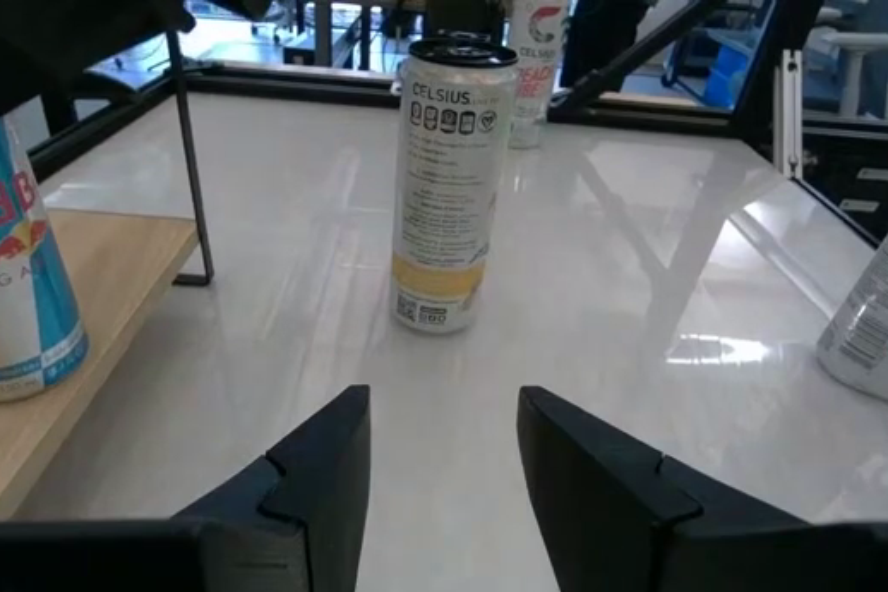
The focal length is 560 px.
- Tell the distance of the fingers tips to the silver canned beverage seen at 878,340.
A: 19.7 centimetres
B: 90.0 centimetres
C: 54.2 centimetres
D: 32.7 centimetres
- D
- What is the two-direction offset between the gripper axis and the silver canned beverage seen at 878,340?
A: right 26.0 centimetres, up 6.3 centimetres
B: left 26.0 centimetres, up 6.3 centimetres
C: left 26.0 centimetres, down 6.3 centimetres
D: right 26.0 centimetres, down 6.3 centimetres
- D
